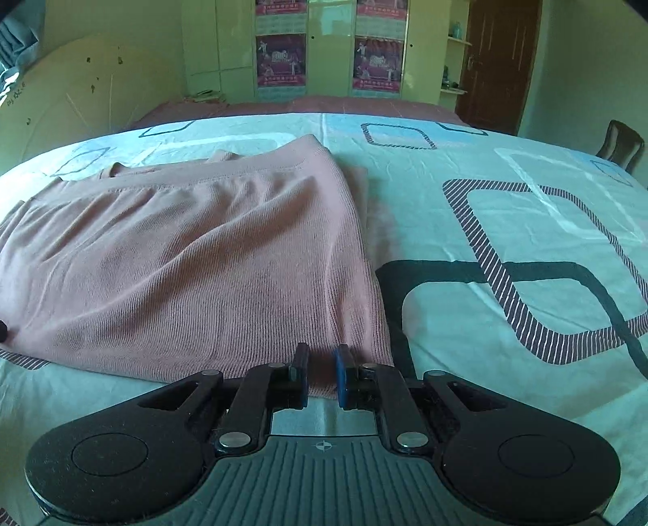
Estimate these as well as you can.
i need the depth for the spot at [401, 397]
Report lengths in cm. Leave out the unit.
7.5
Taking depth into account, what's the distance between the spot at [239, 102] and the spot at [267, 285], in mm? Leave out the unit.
2494
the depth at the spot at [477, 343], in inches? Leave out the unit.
6.6
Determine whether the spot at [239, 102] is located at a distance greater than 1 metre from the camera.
yes
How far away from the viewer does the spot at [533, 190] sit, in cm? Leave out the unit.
30.6
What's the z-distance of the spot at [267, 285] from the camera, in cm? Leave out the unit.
18.5
